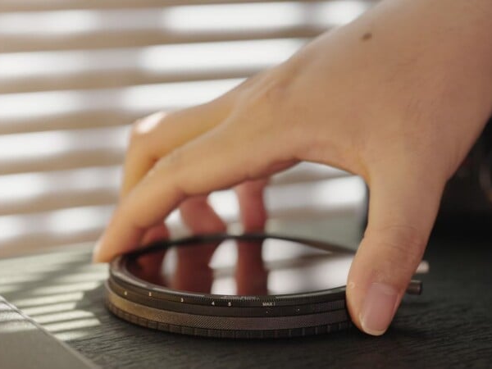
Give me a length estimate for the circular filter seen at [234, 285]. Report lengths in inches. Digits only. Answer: 3.6
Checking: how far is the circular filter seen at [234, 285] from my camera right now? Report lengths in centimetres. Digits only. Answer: 40.2
